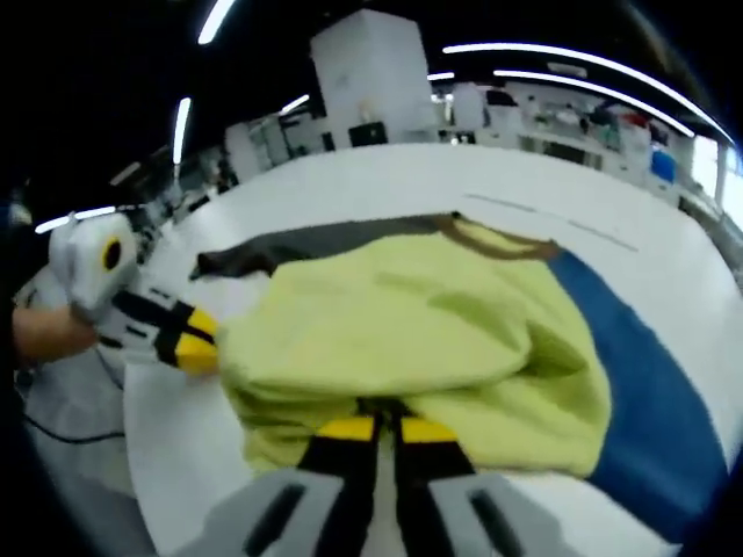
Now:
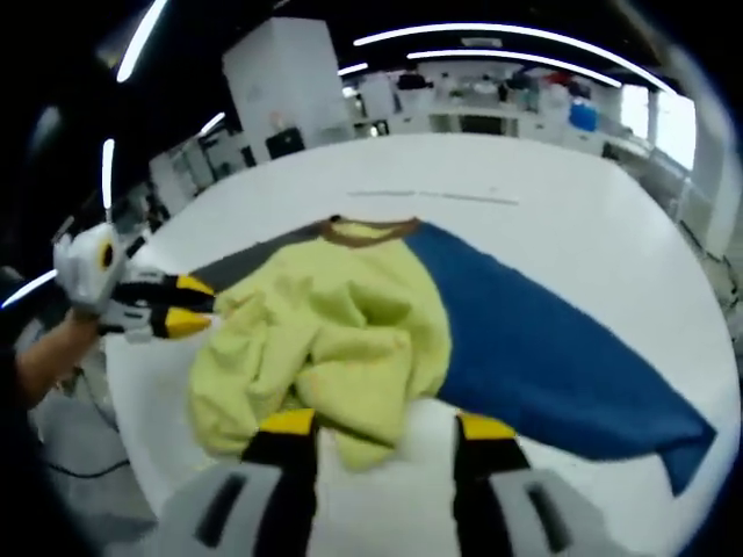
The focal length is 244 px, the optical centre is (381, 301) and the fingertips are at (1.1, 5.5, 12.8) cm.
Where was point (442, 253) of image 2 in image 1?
[588, 291]
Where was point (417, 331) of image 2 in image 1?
[570, 383]
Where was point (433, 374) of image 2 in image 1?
[587, 447]
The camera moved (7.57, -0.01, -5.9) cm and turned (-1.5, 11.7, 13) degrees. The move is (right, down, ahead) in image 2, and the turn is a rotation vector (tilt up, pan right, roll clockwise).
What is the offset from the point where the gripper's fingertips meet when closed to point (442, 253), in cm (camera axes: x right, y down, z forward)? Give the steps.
In image 1: (588, 291)
Lens distortion: too large to triangulate
Depth by eye ≈ 24.9 cm
Right of the camera ≈ 6.5 cm
Down from the camera ≈ -5.1 cm
From the fingertips = (right, down, depth) − fingertips = (6.5, -5.1, 24.9) − (1.1, 5.5, 12.8) = (5.4, -10.6, 12.1) cm
Would closing now pinch that exact spot? no
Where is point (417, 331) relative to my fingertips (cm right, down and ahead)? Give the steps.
In image 1: (570, 383)
Lens distortion: too large to triangulate
Depth by eye ≈ 18.0 cm
Right of the camera = (x − centre x) × depth ÷ focal length = (417 − 381) × 18.0 ÷ 244 = 2.7 cm
Down from the camera = (y − centre y) × depth ÷ focal length = (331 − 301) × 18.0 ÷ 244 = 2.2 cm
From the fingertips = (right, down, depth) − fingertips = (2.7, 2.2, 18.0) − (1.1, 5.5, 12.8) = (1.6, -3.3, 5.2) cm
Would closing now pinch that exact spot? no
